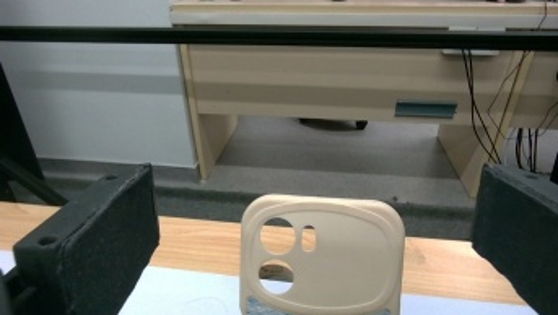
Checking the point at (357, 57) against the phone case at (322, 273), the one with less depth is the phone case at (322, 273).
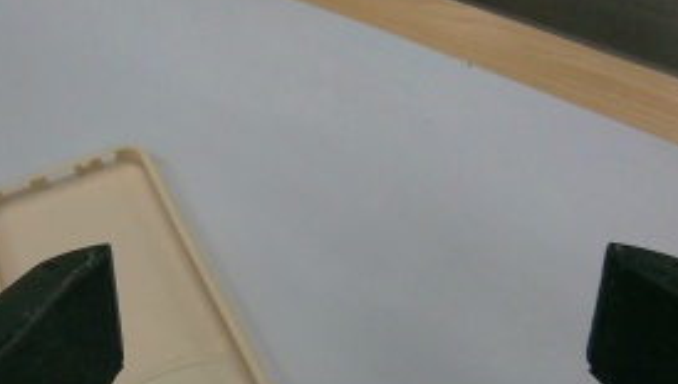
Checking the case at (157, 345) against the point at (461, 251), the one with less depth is the case at (157, 345).
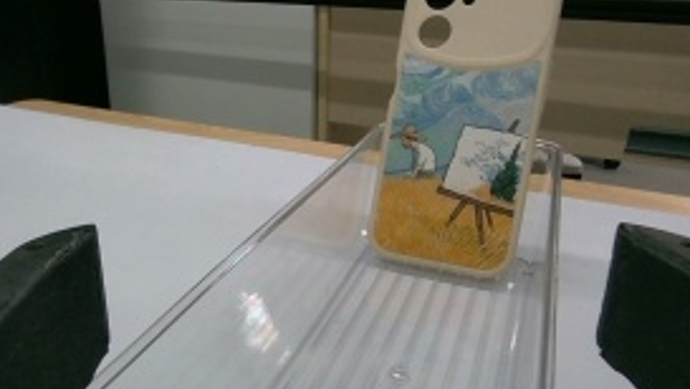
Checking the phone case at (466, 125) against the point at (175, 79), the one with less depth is the phone case at (466, 125).
